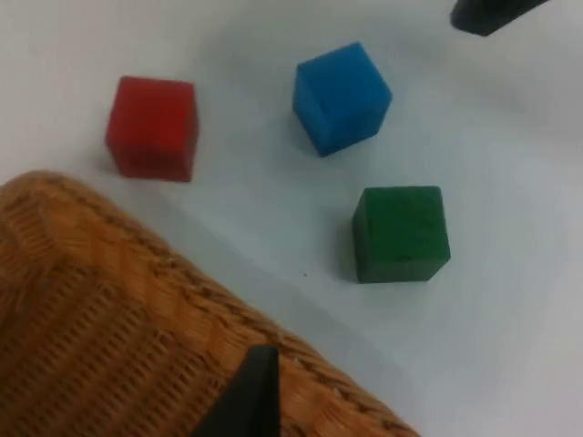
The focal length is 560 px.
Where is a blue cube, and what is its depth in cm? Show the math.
Pixel: (342, 97)
Opposite edges: (323, 56), (359, 140)
Size in the image = √((359 - 323)² + (140 - 56)²) = 91 px
True size ≈ 6.5 cm
Distance from the camera = focal length · true size / size in the image = 560 · 6.5 / 91 = 40.0 cm
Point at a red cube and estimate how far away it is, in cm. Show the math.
Pixel: (152, 131)
Opposite edges: (148, 178), (157, 80)
Size in the image = √((157 - 148)² + (178 - 80)²) = 98 px
True size ≈ 6.6 cm
Distance from the camera = focal length · true size / size in the image = 560 · 6.6 / 98 = 37.7 cm
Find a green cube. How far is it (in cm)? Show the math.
Pixel: (399, 232)
Opposite edges: (399, 187), (403, 280)
Size in the image = √((403 - 399)² + (280 - 187)²) = 93 px
True size ≈ 6.1 cm
Distance from the camera = focal length · true size / size in the image = 560 · 6.1 / 93 = 36.7 cm
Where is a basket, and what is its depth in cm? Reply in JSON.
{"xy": [124, 343], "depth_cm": 34.3}
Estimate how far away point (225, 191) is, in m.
0.396
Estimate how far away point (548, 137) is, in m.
0.423
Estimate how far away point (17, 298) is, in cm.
35.2
